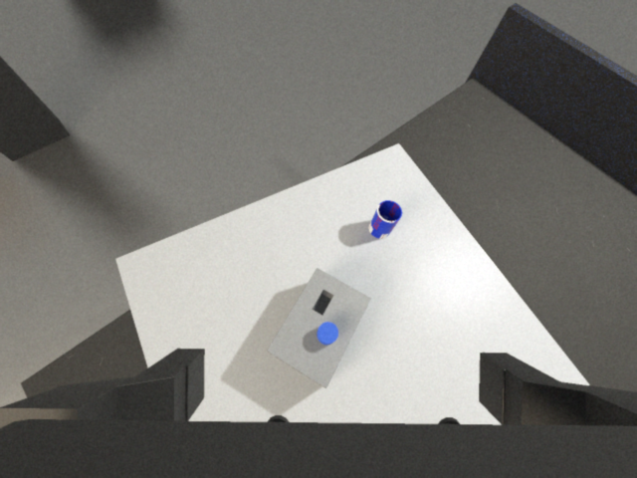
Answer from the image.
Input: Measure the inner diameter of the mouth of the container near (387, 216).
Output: 2.8 cm.
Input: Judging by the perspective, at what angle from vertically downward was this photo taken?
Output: 25°.
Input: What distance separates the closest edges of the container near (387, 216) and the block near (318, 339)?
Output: 9.2 cm.
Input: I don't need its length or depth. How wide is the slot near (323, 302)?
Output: 1.3 cm.
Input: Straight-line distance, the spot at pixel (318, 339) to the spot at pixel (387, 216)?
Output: 19.0 cm.
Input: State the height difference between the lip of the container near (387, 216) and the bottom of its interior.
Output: 4.5 cm.
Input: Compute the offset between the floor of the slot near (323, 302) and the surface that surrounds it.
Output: 2.0 cm.
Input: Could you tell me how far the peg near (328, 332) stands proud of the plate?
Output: 1.4 cm.
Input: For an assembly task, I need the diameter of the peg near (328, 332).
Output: 2.0 cm.
